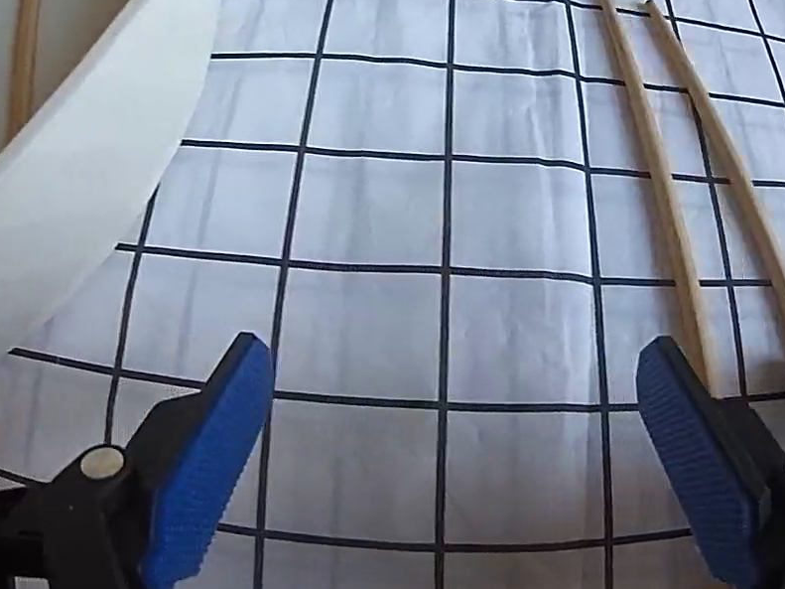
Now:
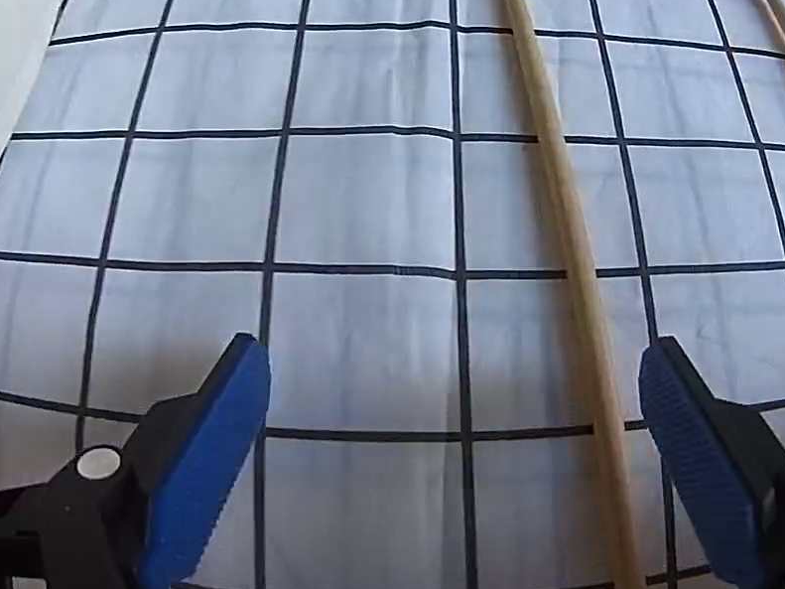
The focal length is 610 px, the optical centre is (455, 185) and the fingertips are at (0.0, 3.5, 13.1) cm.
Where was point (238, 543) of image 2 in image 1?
[416, 500]
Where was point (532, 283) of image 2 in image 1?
[649, 290]
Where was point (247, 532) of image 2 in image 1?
[428, 489]
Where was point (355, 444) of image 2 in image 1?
[520, 414]
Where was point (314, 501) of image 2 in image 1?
[487, 460]
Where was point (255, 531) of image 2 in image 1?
[437, 487]
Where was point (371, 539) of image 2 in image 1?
[532, 492]
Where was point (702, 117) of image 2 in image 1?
[769, 162]
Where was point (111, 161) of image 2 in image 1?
[285, 172]
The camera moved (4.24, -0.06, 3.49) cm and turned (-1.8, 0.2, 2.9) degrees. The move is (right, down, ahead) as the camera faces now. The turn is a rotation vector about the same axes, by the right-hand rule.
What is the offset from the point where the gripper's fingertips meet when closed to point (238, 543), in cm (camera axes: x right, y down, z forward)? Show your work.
In image 1: (416, 500)
Lens distortion: too large to triangulate
Depth: about 11.2 cm
Right of the camera: about -4.8 cm
Down from the camera: about 7.9 cm
From the fingertips = (right, down, depth) - fingertips = (-4.8, 7.9, 11.2) - (0.0, 3.5, 13.1) = (-4.8, 4.4, -1.9) cm
Would closing now pinch that exact spot? no
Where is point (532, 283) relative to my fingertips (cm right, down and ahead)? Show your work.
In image 1: (649, 290)
Lens distortion: too large to triangulate
Depth: about 14.8 cm
Right of the camera = (x - centre x) * depth / focal length = (532 - 455) * 14.8 / 610 = 1.9 cm
Down from the camera = (y - centre y) * depth / focal length = (283 - 185) * 14.8 / 610 = 2.4 cm
From the fingertips = (right, down, depth) - fingertips = (1.9, 2.4, 14.8) - (0.0, 3.5, 13.1) = (1.9, -1.1, 1.7) cm
Would closing now pinch that exact spot? no
